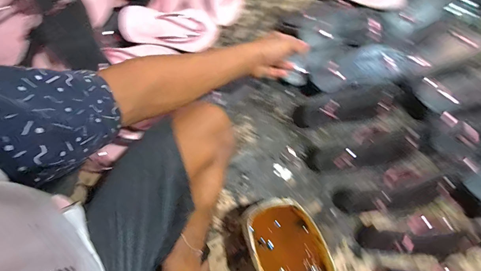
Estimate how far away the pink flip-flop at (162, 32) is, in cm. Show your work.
Endpoints: (118, 27), (219, 32)
Actual span ≈ 22.3 cm
Apparent span = √((219 - 118)² + (32 - 27)²) = 101 px
Focal length ≈ 270 px
Distance from the camera = focal length × actual span / apparent span = 270 × 22.3 / 101 = 59.6 cm
